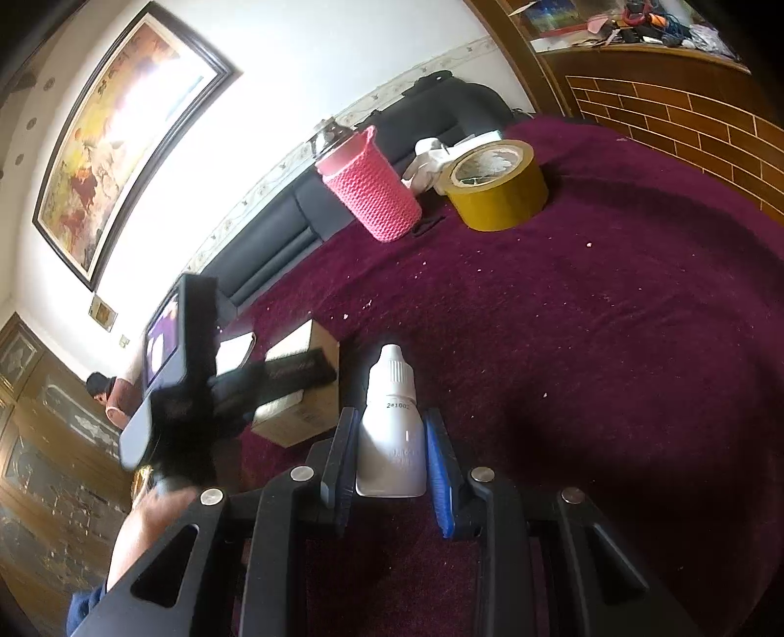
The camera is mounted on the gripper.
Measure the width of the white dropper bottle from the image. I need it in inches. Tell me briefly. For the white dropper bottle, the width is 0.9in.
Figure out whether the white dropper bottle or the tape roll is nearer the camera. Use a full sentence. Between the white dropper bottle and the tape roll, the nearer to the camera turns out to be the white dropper bottle.
